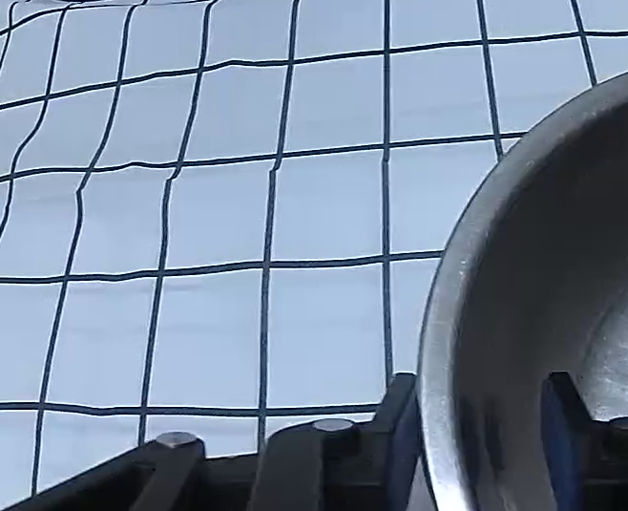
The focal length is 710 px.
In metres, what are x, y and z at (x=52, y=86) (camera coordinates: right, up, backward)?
(-0.120, 0.072, -0.300)

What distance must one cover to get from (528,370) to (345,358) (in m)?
0.060

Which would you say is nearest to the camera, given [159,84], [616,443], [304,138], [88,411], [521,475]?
[616,443]

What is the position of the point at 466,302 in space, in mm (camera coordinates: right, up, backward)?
(33, -10, -153)

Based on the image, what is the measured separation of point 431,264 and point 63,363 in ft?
0.418

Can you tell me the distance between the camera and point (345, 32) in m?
0.277

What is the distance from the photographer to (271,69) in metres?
0.275

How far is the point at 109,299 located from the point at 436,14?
16.5cm

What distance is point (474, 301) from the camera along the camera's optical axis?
156 mm

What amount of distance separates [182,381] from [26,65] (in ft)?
0.604

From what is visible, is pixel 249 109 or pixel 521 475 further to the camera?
pixel 249 109

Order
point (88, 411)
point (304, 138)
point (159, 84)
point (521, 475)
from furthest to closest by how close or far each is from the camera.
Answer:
point (159, 84) → point (304, 138) → point (88, 411) → point (521, 475)

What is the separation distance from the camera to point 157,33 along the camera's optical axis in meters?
0.300

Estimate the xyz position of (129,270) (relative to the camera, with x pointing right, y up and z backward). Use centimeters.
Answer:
(-6.4, -0.6, -24.3)

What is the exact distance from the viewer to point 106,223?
25.4 cm

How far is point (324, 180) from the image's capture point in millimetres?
243

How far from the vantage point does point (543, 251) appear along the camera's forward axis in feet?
0.565

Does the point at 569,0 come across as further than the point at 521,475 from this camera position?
Yes

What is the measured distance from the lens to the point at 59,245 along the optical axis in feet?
0.835

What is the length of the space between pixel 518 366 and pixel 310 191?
10.3 cm

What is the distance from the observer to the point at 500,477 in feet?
0.483

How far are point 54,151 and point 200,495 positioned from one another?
0.715 ft
